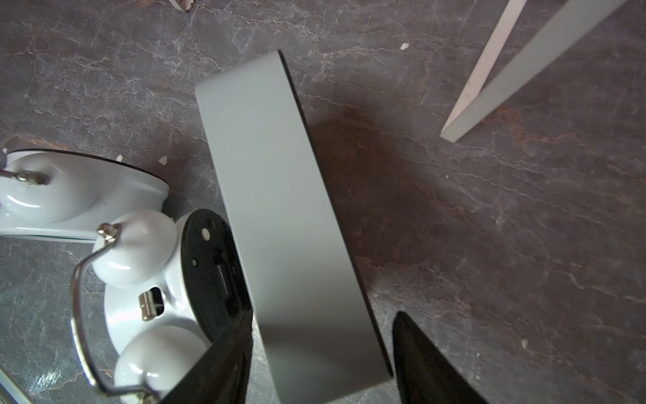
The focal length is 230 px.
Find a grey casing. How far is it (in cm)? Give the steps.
Location: (321, 340)
Endpoints: (237, 249), (334, 215)
Apparent span = √((334 − 237)² + (249 − 215)²) = 103 px
Real span ≈ 4.0 cm
Depth = focal length × real span / apparent span = 230 × 4.0 / 103 = 8.9 cm
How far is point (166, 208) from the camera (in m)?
0.211
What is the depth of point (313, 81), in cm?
20.6
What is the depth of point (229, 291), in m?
0.145
